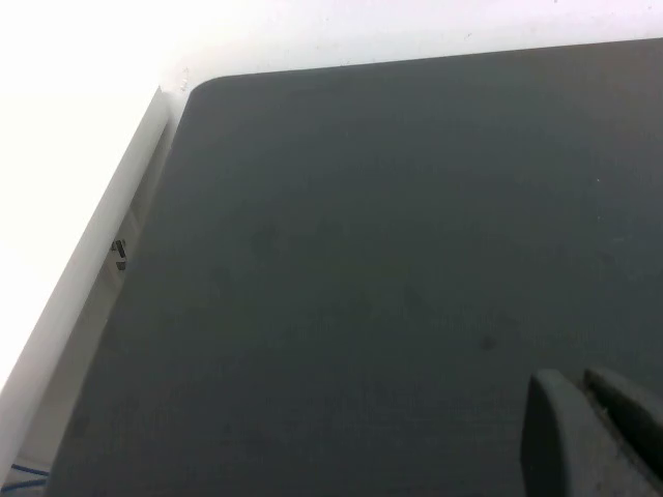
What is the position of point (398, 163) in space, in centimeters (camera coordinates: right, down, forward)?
(5.4, -7.1, 47.5)

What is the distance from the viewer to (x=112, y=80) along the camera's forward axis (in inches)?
25.78

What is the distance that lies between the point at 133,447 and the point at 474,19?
1.611ft

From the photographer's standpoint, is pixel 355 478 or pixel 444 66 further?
pixel 444 66

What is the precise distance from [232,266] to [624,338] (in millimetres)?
234

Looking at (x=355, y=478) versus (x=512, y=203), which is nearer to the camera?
(x=355, y=478)

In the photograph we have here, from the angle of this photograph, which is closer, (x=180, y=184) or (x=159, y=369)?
(x=159, y=369)

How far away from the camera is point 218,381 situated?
13.37 inches

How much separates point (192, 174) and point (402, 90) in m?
0.204

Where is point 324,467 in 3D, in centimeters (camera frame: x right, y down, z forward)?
(-0.1, 9.9, 29.4)

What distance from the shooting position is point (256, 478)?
29.4 cm

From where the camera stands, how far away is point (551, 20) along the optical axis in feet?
1.957

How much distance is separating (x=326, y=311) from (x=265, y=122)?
242mm

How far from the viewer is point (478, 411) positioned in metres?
0.307

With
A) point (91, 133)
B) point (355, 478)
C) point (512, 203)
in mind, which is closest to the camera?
point (355, 478)

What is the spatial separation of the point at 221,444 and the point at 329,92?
366mm

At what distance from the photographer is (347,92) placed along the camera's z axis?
573 millimetres

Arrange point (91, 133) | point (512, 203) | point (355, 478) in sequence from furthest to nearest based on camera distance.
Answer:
point (91, 133) → point (512, 203) → point (355, 478)

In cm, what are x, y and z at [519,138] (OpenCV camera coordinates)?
(14.6, -9.0, 47.8)

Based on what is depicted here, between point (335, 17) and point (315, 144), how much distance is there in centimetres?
16.7

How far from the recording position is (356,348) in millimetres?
345

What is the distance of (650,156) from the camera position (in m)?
0.441

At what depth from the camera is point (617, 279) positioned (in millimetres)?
360
